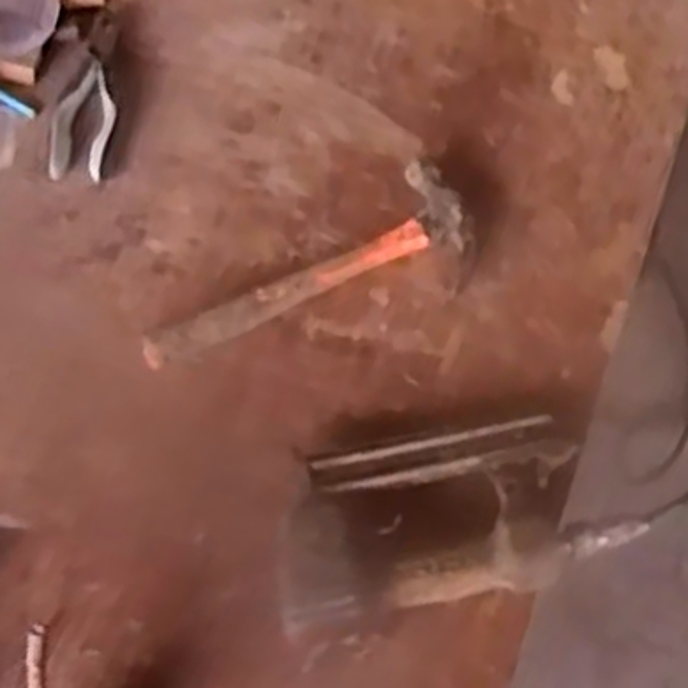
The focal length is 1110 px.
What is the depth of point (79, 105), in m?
1.03
